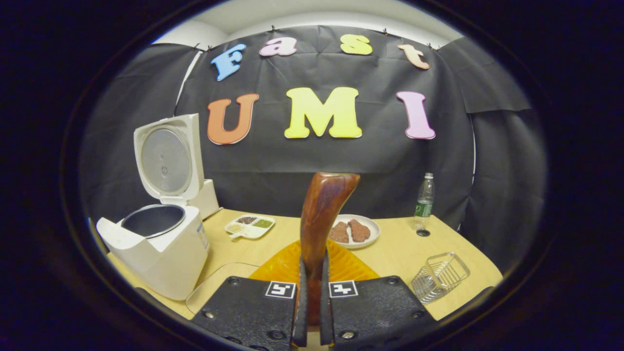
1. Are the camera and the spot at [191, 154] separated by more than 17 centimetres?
Yes.
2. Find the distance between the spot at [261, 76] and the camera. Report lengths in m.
0.638 metres.
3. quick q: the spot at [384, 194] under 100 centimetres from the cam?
Yes.
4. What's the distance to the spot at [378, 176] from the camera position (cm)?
Approximately 68.1 centimetres.
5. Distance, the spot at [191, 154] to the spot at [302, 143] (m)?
Looks like 0.499 metres.
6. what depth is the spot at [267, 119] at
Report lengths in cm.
Looks like 68.1 centimetres.
